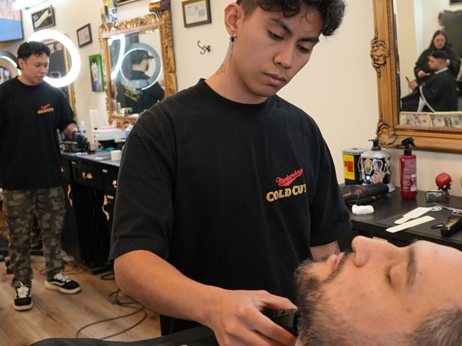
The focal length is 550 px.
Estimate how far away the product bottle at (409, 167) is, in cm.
223.1
